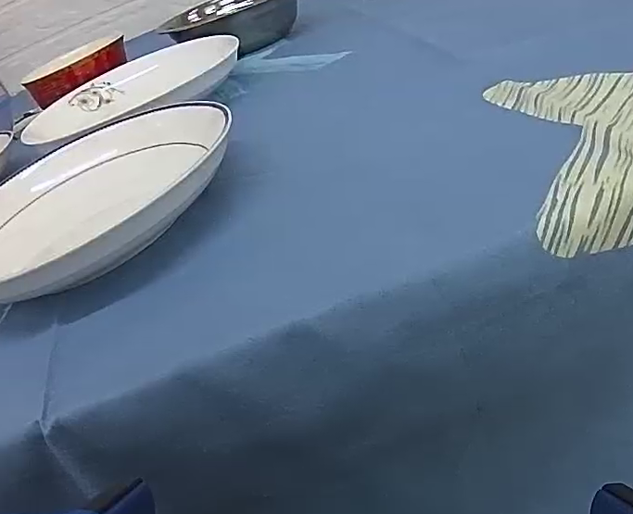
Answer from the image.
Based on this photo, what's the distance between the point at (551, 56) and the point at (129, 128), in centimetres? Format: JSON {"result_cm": 25.8}
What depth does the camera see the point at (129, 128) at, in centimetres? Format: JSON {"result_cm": 41.7}
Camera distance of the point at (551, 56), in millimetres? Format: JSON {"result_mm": 380}
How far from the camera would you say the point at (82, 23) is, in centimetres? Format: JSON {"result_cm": 97.5}
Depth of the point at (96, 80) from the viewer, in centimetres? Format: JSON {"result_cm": 57.7}
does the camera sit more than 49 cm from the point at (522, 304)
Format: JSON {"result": false}
